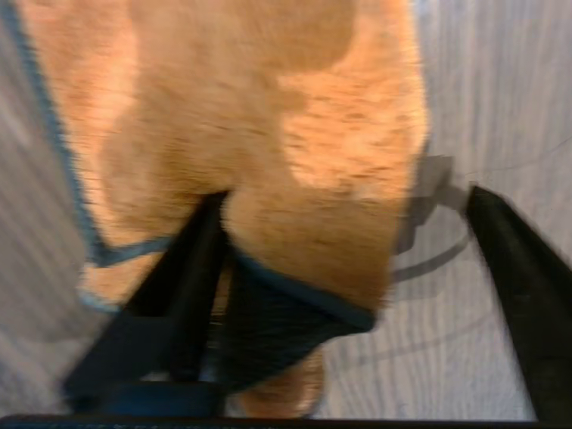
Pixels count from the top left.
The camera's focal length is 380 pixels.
Q: How far does the surface at <369, 401> lie from the point of view of this shot? No need to be exact.
A: The camera depth at the surface at <369, 401> is 22 centimetres.
Q: So how far away from us is the surface at <457, 162> in this picture? No need to be exact.
A: The surface at <457, 162> sits 13 centimetres from the camera.
Q: Is the surface at <471, 183> or the surface at <453, 57> the nearer one?
A: Of the surface at <471, 183> and the surface at <453, 57>, the shallower in depth is the surface at <453, 57>.
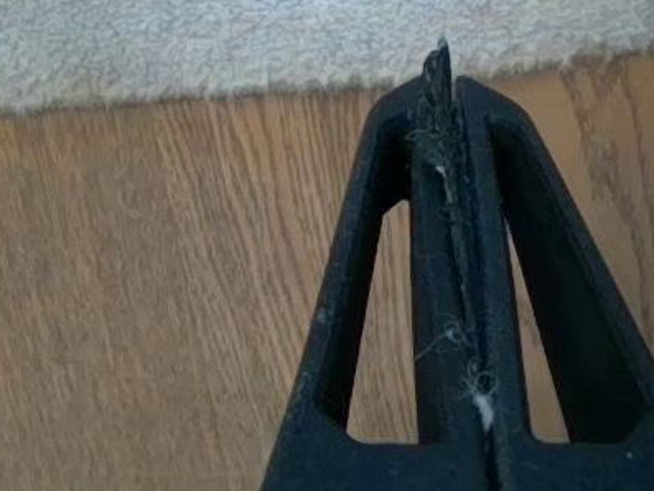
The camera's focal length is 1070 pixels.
Q: How far does the surface at <610, 229> lie from the point of view of this shot? No need to be exact.
A: The camera depth at the surface at <610, 229> is 49 centimetres.
Q: So how far away from us is the surface at <486, 35> in this picture? No need to be exact.
A: The surface at <486, 35> sits 43 centimetres from the camera.
Q: Is the surface at <498, 14> or the surface at <81, 417> the nearer one?
A: Of the surface at <498, 14> and the surface at <81, 417>, the shallower in depth is the surface at <498, 14>.
